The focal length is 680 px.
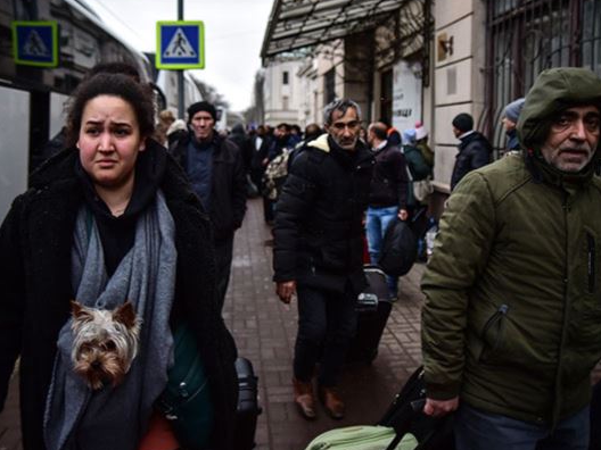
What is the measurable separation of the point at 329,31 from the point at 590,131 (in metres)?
15.3

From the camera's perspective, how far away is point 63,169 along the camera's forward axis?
2.17m

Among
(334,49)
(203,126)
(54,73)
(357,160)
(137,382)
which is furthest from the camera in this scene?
(334,49)

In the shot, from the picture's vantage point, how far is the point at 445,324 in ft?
7.55

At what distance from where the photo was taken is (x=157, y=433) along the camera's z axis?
2.19 metres

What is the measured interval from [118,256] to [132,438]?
1.82 feet

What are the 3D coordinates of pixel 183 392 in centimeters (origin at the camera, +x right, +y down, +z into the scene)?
(-36, 53, 214)

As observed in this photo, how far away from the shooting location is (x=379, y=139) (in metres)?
7.92

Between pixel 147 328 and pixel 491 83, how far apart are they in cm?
774

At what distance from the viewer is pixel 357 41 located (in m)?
17.9

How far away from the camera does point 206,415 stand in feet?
7.15

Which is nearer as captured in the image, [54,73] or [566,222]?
[566,222]

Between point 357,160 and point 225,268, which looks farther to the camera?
point 225,268

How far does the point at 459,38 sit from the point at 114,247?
837cm

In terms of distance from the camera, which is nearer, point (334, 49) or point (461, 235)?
point (461, 235)

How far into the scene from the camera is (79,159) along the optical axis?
218 cm

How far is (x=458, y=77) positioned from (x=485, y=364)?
7.88 m

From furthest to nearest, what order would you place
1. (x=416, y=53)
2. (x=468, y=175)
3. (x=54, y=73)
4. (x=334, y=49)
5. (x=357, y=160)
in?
1. (x=334, y=49)
2. (x=416, y=53)
3. (x=54, y=73)
4. (x=357, y=160)
5. (x=468, y=175)

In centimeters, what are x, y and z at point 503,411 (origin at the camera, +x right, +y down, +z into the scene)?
(69, 64, 229)

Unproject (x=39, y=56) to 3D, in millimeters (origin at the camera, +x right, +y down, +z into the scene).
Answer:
(-2807, -1818, 7372)

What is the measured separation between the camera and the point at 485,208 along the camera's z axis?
2.29 meters

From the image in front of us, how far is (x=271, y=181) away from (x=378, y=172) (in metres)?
2.76

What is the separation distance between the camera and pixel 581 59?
6.54 meters
